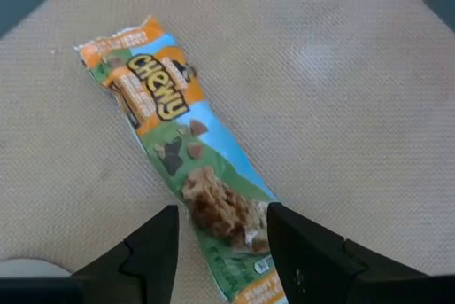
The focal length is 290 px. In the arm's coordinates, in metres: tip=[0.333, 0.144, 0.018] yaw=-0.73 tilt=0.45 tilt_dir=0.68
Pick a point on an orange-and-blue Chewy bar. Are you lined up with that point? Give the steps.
Orange-and-blue Chewy bar: pixel (192, 167)
Going straight down, the gripper lands at: (219, 211)
Error right in the picture ≈ -0.010 m
Error up in the picture ≈ 0.018 m
Picture right, in the arm's axes = (cos(yaw), sin(yaw)) = (cos(-0.73), sin(-0.73)) = (0.745, -0.667)
Picture up, in the arm's axes = (-sin(yaw), cos(yaw)) = (0.667, 0.745)
Move = error right · picture right + error up · picture up = -0.010 · (0.745, -0.667) + 0.018 · (0.667, 0.745) = (0.005, 0.020) m
New position = tip + move = (0.333, 0.144) + (0.005, 0.020) = (0.338, 0.164) m
Distance to move = √(0.005² + 0.020²) = 0.021 m
Lined up (within 0.02 m)? 0.021 ≥ 0.02, so no
